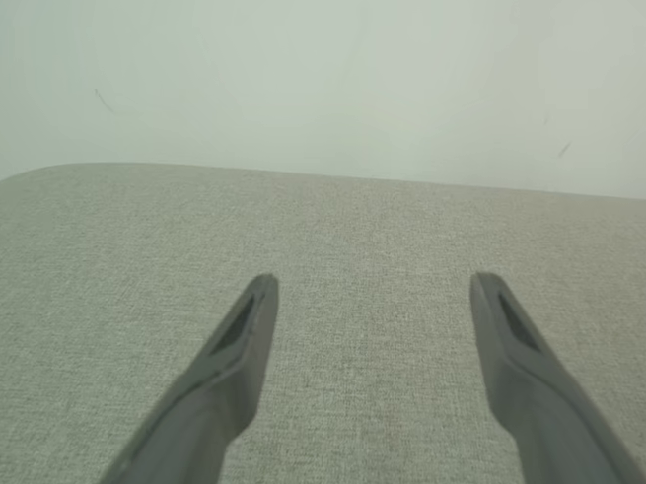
How far is pixel (317,393) from me, looking through this camera in centimetres? Tell me briefly.
=> The camera's distance to pixel (317,393) comes out to 22.2 cm.
What's the distance to pixel (522,23) from the camera position in centimetres? Tell me briefly.
=> The distance from the camera to pixel (522,23) is 55.1 cm.
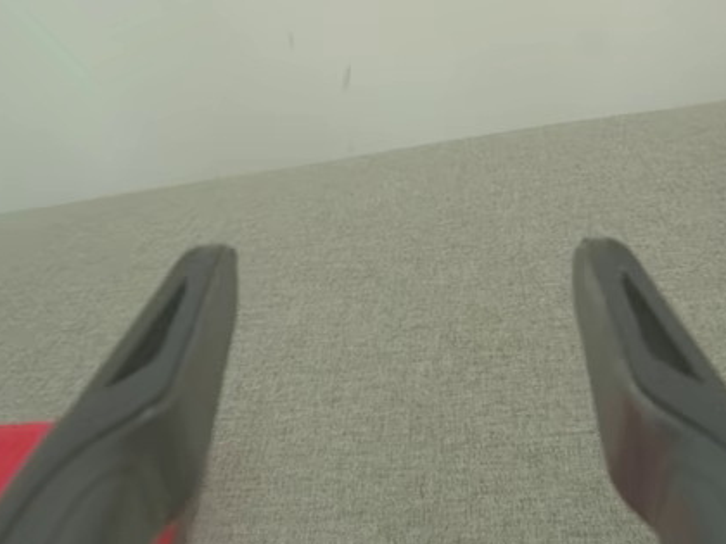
How far is pixel (531,422) from me, looking through this camera in centimetres? Tell me briefly.
=> The camera's distance to pixel (531,422) comes out to 25.5 cm.
What's the distance to pixel (394,384) from the camera position in centimetres? Tell me briefly.
=> The distance from the camera to pixel (394,384) is 28.4 cm.
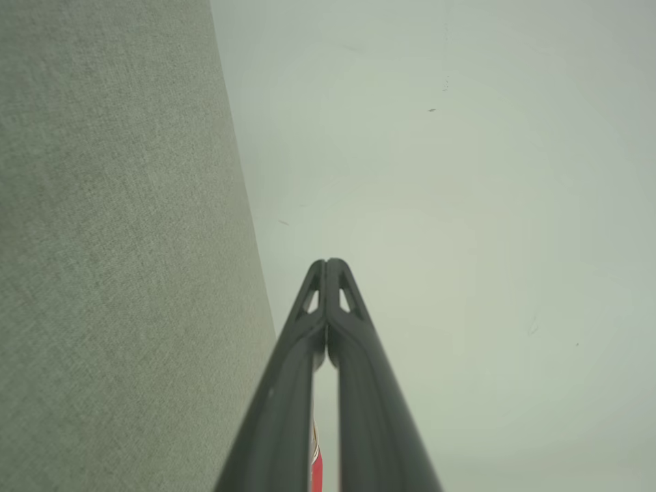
How far is pixel (530,233) from me, looking through this camera in centimetres? Tell me briefly.
=> The camera's distance to pixel (530,233) comes out to 58.0 cm.
What's the distance to pixel (585,342) from the camera position in centimetres? Tell me briefly.
=> The distance from the camera to pixel (585,342) is 64.0 cm.
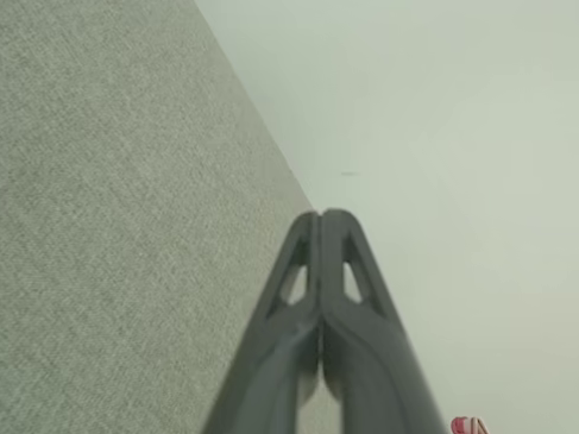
How far is pixel (7,370) from me, looking through this camera in centimetres? Tell me briefly.
=> The camera's distance to pixel (7,370) comes out to 17.0 cm.
What's the distance to pixel (215,368) from the camera position in centimetres? Tell me briefly.
=> The distance from the camera to pixel (215,368) is 26.9 cm.
